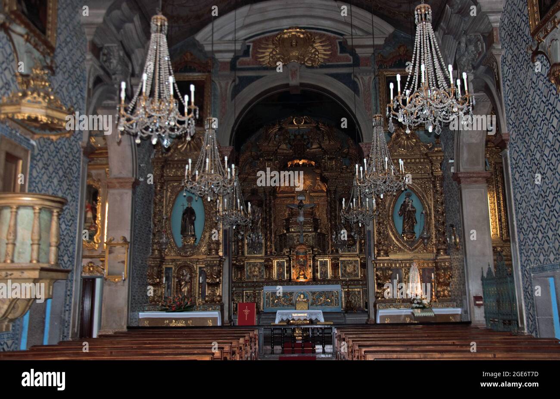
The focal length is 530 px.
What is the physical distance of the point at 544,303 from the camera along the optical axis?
8.13 meters

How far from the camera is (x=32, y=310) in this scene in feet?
24.9

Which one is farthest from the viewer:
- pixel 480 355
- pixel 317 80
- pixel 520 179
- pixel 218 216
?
pixel 317 80

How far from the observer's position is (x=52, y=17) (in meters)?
8.23

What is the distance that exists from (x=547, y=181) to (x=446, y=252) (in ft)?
19.5

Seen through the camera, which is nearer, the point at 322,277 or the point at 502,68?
the point at 502,68

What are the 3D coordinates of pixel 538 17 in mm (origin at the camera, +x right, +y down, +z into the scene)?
(3692, -2591, 7547)

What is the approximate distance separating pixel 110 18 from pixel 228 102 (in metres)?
4.69

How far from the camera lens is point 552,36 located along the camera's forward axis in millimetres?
7008

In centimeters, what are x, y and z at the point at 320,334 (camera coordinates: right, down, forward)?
(108, 357, 1402)

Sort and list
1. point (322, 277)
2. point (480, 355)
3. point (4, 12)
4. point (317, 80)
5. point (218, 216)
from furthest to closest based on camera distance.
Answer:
point (322, 277) > point (317, 80) > point (218, 216) > point (4, 12) > point (480, 355)

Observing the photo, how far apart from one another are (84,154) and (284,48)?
744cm

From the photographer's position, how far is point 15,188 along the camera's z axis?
7254 millimetres

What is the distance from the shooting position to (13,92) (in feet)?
22.3

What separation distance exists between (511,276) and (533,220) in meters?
1.37

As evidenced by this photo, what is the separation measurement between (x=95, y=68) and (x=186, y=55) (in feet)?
16.2

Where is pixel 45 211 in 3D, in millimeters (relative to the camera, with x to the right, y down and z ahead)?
(-2746, 139, 6191)

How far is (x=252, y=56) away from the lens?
15.1m

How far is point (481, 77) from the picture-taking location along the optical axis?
10.4 m

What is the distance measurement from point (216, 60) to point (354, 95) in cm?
401

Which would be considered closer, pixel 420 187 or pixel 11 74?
pixel 11 74

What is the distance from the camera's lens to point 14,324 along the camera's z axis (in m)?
7.10
